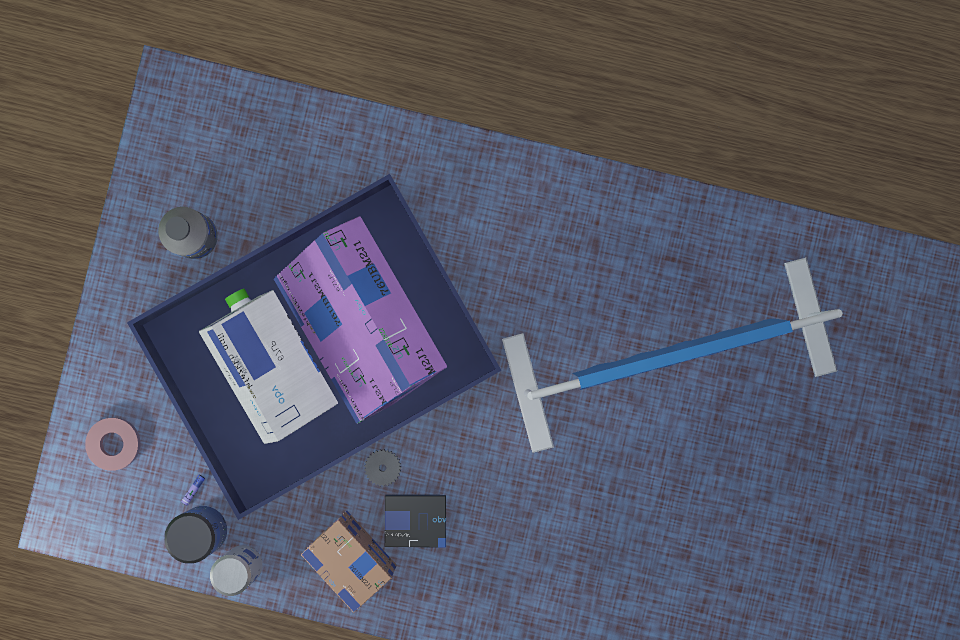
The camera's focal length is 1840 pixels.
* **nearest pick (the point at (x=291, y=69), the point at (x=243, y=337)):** point at (x=243, y=337)
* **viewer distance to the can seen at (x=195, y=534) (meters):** 2.4
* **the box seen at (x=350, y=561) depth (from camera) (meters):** 2.4
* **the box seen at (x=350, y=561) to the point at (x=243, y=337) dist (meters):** 0.3
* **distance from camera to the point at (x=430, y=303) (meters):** 2.5
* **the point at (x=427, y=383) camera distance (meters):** 2.5
